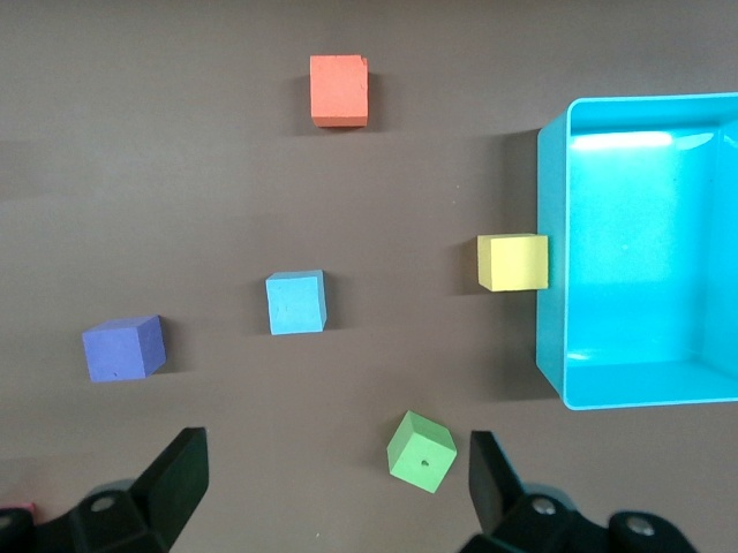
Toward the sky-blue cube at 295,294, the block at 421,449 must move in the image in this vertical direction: up.
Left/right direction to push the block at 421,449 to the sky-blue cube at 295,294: left.
